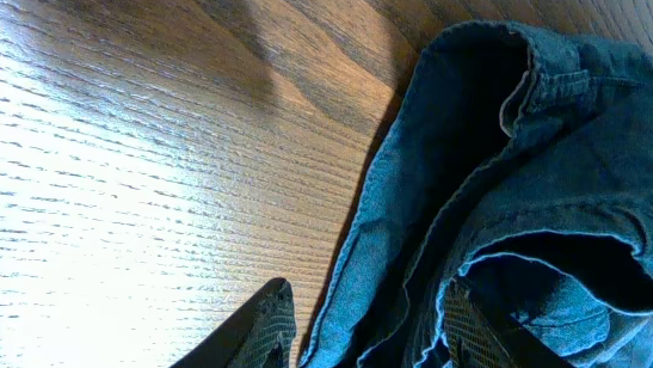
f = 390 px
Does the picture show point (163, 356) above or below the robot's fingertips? below
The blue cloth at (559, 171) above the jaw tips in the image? yes
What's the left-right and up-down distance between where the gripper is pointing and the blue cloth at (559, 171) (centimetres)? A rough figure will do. 6 right, 1 up
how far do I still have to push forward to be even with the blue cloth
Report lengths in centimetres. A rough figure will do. 4
